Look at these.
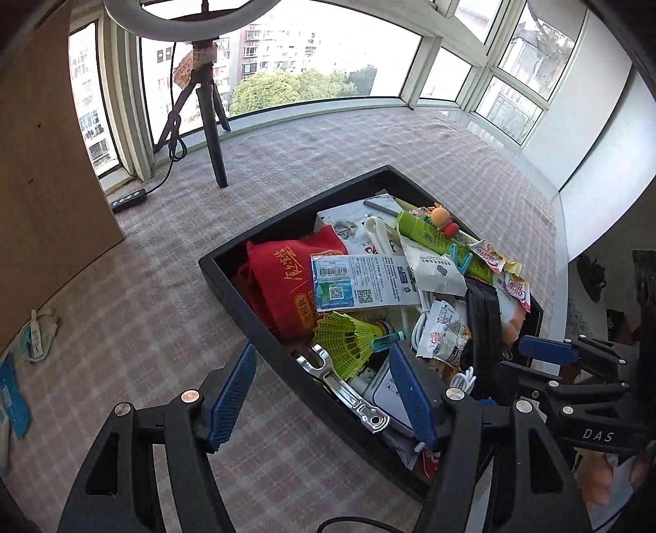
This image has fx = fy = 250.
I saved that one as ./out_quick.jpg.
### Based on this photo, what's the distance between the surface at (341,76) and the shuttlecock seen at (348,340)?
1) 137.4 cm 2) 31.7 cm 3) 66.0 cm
3)

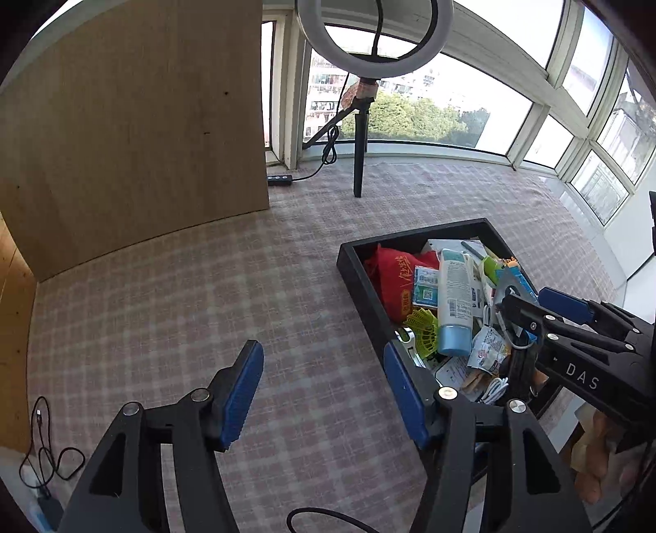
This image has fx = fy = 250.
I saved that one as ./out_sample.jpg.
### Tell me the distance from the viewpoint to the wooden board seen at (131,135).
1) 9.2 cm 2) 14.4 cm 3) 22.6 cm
3)

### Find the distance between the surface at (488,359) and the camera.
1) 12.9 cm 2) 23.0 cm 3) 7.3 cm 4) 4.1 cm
2)

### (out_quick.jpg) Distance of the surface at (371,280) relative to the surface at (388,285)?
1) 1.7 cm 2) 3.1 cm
1)

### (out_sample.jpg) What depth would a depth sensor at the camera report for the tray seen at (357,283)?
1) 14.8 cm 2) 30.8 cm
2)

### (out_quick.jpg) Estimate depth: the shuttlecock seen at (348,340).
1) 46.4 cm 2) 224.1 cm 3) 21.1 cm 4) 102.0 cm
3)

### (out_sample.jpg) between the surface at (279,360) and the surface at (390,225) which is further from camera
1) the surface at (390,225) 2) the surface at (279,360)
1)

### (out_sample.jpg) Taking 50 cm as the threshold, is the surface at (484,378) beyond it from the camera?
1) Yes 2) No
2)

